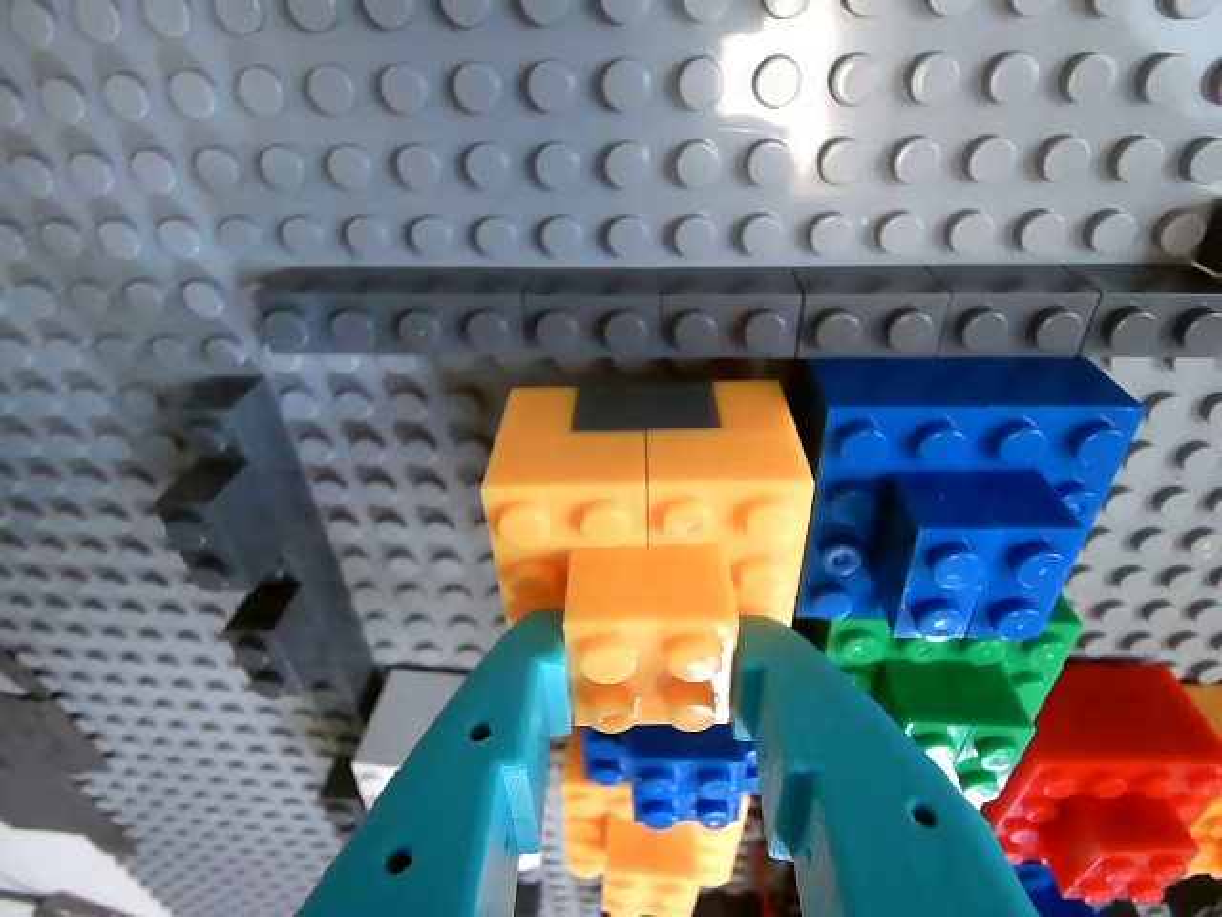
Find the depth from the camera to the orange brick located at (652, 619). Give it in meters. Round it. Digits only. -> 0.07
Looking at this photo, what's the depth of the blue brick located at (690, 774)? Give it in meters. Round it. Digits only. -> 0.10
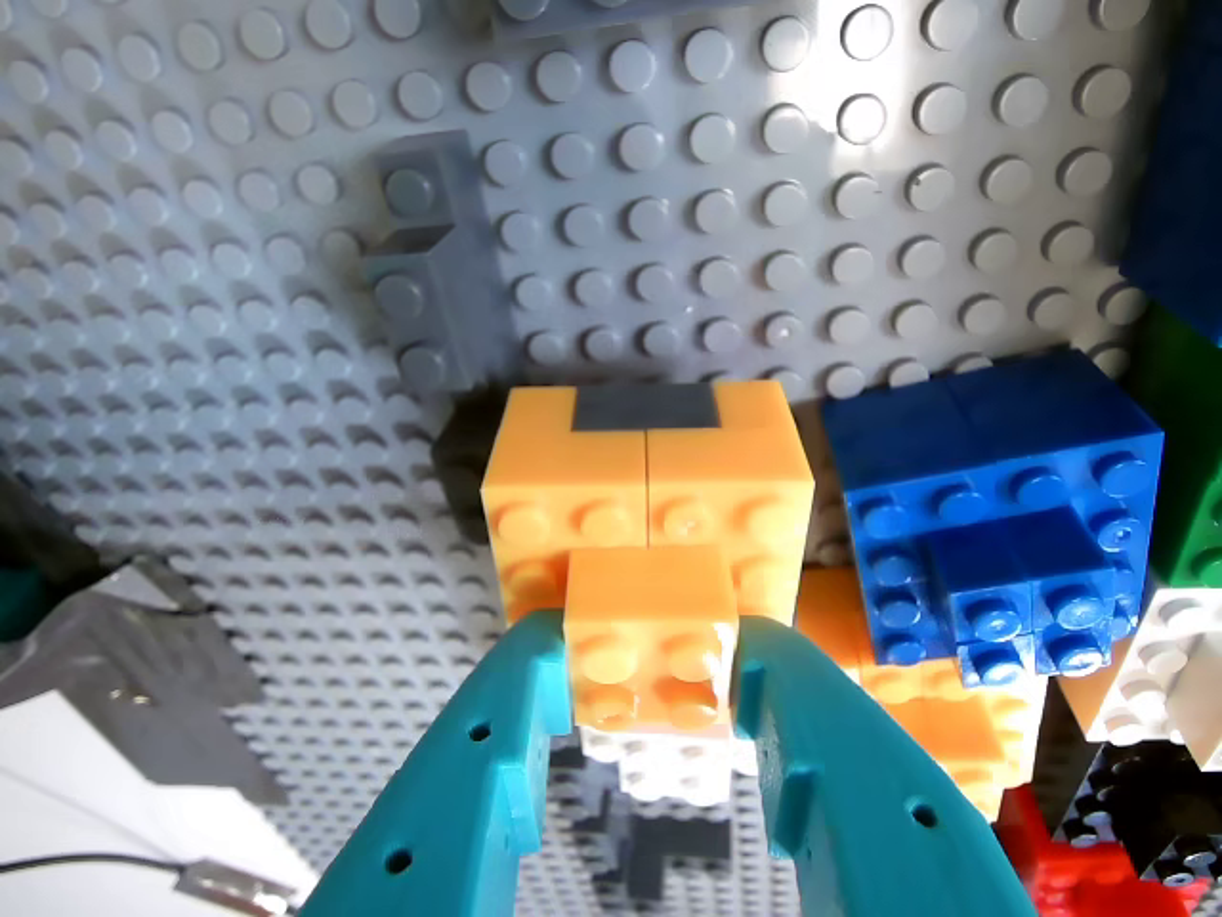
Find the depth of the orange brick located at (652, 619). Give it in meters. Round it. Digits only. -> 0.07
